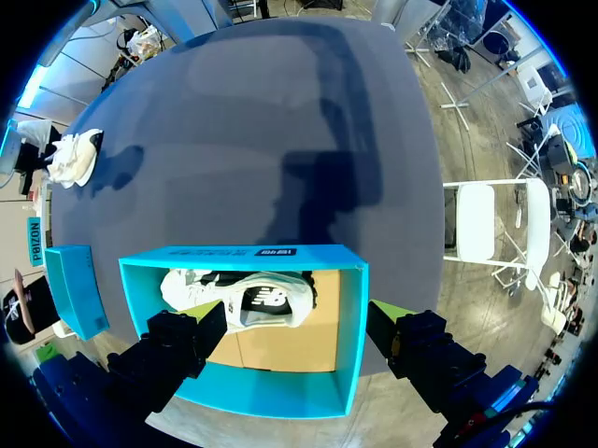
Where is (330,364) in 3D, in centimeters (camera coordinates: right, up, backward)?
(7.2, -30.1, -35.8)

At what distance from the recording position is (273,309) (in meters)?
0.302

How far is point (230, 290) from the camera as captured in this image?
25.6 cm

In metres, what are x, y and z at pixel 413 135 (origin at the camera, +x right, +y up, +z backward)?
(0.244, 0.195, -0.331)

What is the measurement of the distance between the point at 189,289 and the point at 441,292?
156.3 cm

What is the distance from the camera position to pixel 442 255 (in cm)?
34.4

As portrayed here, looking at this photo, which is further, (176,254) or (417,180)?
(417,180)

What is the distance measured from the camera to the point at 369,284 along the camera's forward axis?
0.352m

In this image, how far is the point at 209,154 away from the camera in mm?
347

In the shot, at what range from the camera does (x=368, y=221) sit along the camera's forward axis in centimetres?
34.4

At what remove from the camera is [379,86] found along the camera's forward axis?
325 mm

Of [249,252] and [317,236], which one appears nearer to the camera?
[249,252]

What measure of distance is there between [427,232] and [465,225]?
0.589 metres

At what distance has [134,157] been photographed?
35.4 centimetres

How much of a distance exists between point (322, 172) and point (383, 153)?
0.128 metres

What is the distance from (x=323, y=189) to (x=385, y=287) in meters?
0.226

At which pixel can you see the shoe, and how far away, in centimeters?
[263,299], 31.0 centimeters
